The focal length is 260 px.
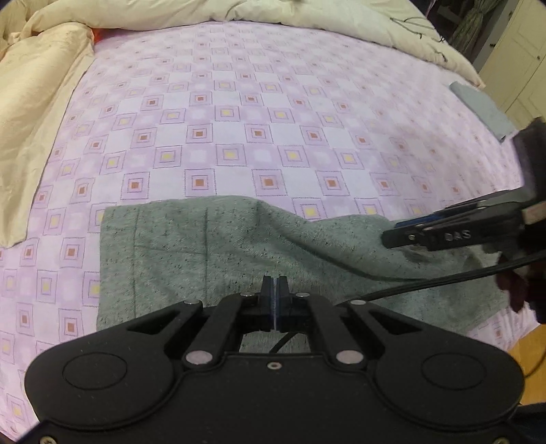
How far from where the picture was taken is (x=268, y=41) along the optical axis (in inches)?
20.62

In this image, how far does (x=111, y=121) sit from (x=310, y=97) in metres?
0.330

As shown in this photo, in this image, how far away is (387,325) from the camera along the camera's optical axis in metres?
0.081

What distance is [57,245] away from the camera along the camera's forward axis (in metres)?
0.219

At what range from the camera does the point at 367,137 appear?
37.8cm

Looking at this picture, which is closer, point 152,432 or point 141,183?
point 152,432

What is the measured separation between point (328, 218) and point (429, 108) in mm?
472

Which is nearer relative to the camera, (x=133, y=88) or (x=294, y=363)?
(x=294, y=363)

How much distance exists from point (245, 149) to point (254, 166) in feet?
0.097

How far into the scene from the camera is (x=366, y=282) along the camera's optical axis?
236 mm

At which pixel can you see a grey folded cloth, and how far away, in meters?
(482, 109), 0.606 meters

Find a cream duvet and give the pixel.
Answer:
(30, 112)

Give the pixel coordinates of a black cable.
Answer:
[444,280]

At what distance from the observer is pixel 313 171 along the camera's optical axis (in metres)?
0.321

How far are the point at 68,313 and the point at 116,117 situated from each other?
29.0 centimetres

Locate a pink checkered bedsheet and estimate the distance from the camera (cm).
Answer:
(273, 119), 36.1 cm

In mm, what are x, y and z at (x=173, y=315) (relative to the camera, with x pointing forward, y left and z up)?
(86, 37, -34)

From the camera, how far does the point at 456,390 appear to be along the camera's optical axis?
3.9cm

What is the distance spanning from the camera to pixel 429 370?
48 mm

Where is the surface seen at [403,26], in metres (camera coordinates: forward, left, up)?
(0.697, -0.502, 0.771)

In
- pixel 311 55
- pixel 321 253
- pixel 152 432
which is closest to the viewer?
pixel 152 432
